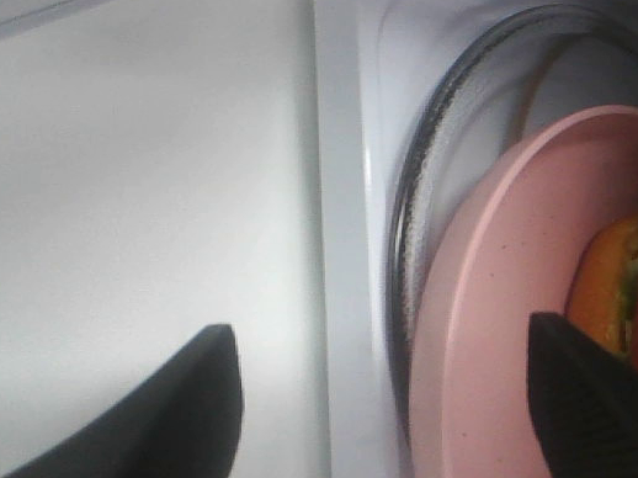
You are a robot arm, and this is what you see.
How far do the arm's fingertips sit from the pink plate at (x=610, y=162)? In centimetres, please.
18.1 centimetres
